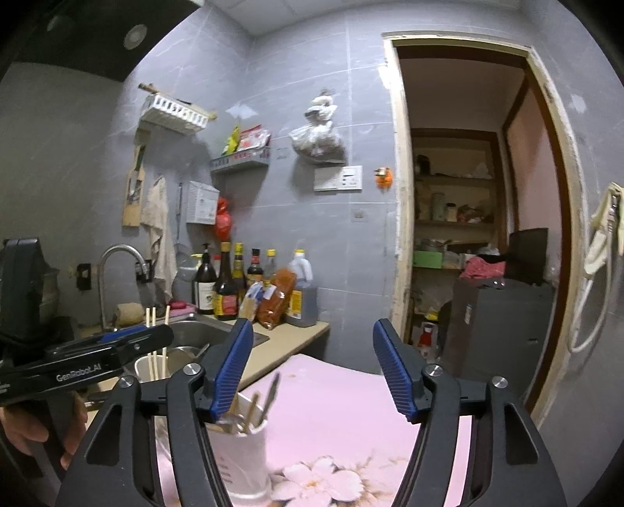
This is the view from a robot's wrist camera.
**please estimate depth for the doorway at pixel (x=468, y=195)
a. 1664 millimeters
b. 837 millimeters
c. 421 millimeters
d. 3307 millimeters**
a.

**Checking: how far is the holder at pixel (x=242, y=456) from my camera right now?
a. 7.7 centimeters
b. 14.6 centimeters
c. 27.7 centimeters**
b.

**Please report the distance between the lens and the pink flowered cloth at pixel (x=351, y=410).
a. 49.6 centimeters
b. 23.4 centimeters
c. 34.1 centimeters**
c.

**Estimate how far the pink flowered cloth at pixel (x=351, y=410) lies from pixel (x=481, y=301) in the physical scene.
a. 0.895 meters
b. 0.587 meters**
a.

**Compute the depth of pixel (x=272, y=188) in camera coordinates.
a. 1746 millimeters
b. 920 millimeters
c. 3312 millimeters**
b.

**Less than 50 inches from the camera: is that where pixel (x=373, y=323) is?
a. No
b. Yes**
b.

